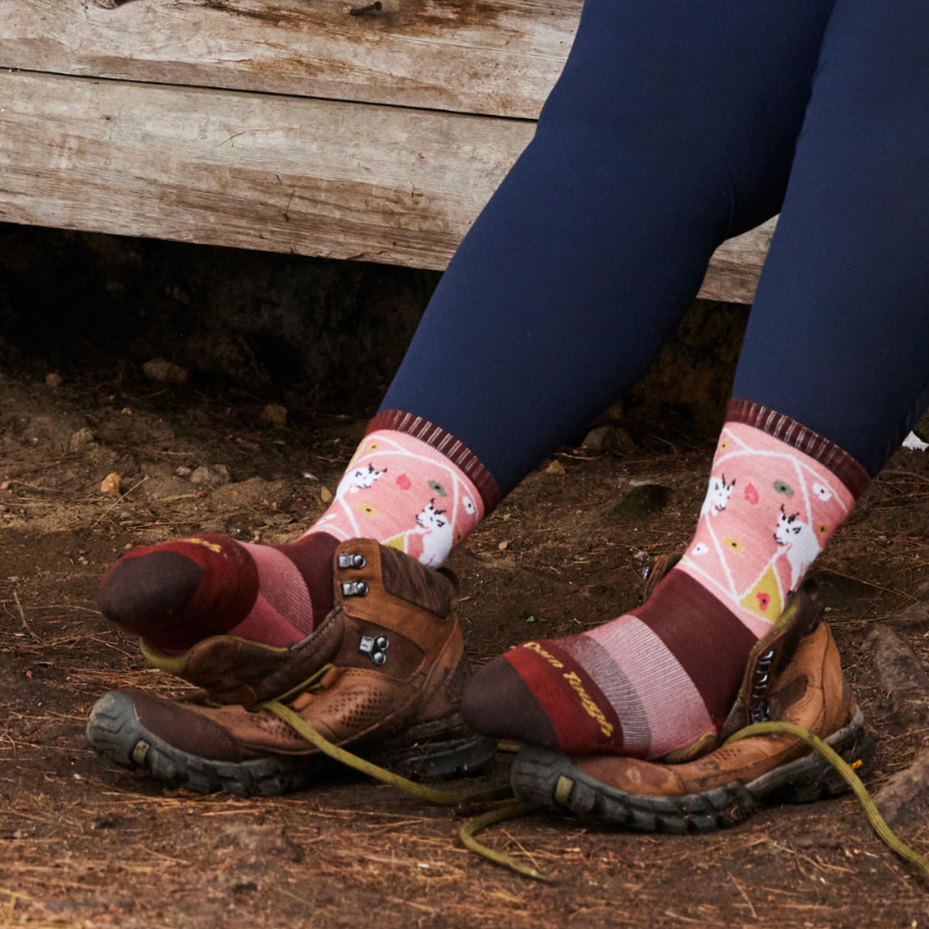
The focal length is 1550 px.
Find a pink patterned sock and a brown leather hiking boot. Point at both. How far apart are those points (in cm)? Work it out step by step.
Pink patterned sock: at (688, 609), depth ≈ 103.1 cm
Brown leather hiking boot: at (324, 681), depth ≈ 105.1 cm
Difference in the image plane ≈ 24.9 cm
Depth difference = 105.1 - 103.1 = 2.0 cm
Distance = √(difference in the image plane² + depth difference²) = √(24.9² + 2.0²) = 25.0 cm
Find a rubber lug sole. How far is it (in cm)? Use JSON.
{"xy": [277, 771], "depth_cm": 104.0}
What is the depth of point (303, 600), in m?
1.063
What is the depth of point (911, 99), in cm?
100.5
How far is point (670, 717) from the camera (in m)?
1.011
